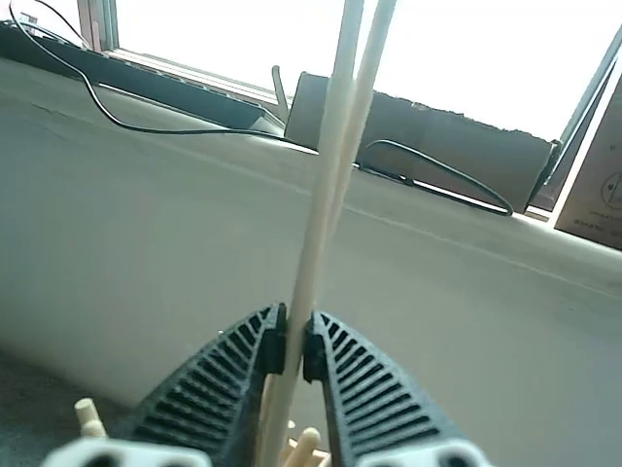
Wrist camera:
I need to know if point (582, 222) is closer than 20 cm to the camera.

Nope

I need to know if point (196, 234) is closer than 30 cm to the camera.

Nope

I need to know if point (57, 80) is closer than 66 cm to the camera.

Yep

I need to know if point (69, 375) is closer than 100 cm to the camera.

Yep

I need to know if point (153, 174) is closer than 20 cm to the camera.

Nope

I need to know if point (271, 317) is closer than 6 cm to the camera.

Nope

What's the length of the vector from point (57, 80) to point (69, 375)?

Approx. 27.2 cm

